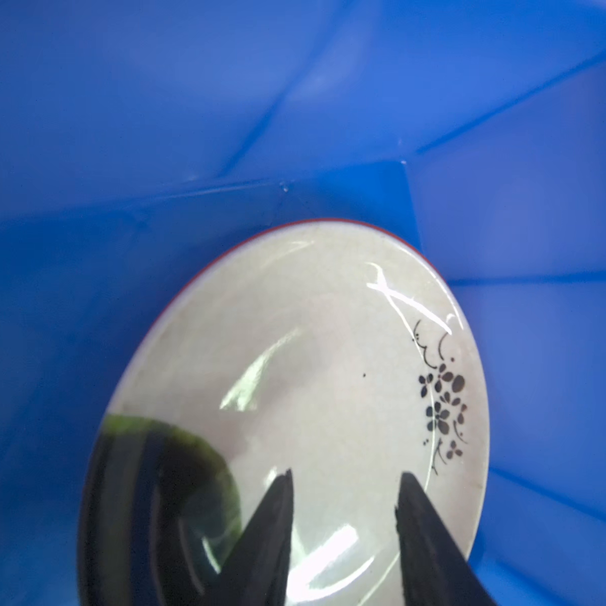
Operator: how far do the fingers have to go forward to get to the cream plate near x=307, y=358
[centimetres]
Robot: 4
Operator: up/down in my cam frame to face the cream plate near x=307, y=358
Robot: up
